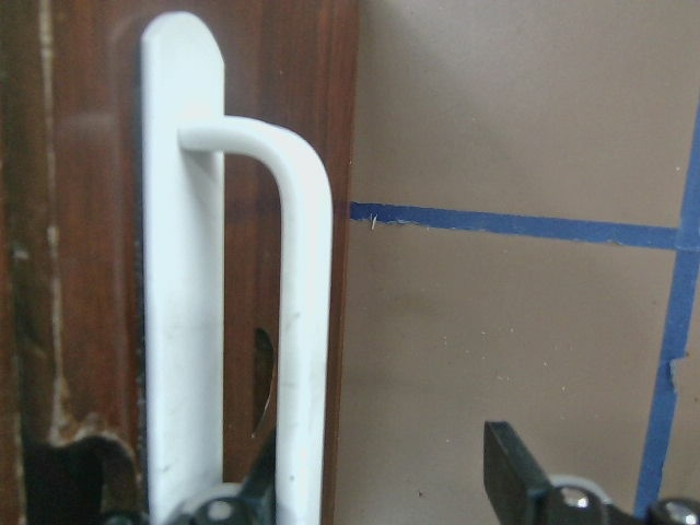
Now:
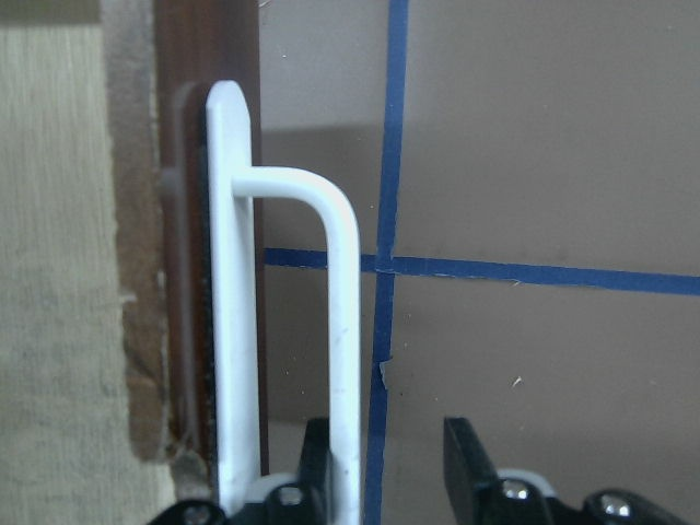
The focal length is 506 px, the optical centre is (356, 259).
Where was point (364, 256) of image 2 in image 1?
[657, 229]
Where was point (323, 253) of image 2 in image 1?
[601, 224]
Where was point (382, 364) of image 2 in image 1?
[673, 362]
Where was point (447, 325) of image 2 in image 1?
out of view
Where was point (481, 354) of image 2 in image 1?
out of view
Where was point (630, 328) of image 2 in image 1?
out of view
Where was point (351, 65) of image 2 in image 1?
out of view
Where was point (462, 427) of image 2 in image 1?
on the gripper
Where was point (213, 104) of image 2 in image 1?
moved
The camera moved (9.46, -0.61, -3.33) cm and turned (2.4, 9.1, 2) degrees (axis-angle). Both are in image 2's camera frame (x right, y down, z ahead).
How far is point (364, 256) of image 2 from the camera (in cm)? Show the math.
Match in image 1: (657, 229)
Lens distortion: small
Corrected for the turn = (657, 229) rotated by (-2.4, -9.1, -2) degrees = (556, 243)
Disparity in x = 556 - 364 = 192 px
Pixels from centre = 556 - 356 = 200 px
Depth = (focal length * move right - pixels from centre * move ahead) / disparity = (506 * 9.46 - 200 * (-3.33)) / 192 = (4786.76 - (-666)) / 192 = 5452.76 / 192 = 28.4 cm
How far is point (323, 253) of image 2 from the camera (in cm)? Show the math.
Match in image 1: (601, 224)
Lens distortion: small
Corrected for the turn = (601, 224) rotated by (-2.4, -9.1, -2) degrees = (507, 240)
Disparity in x = 507 - 323 = 184 px
Pixels from centre = 507 - 356 = 151 px
Depth = (focal length * move right - pixels from centre * move ahead) / disparity = (506 * 9.46 - 151 * (-3.33)) / 184 = (4786.76 - (-502.83)) / 184 = 5289.59 / 184 = 28.7 cm
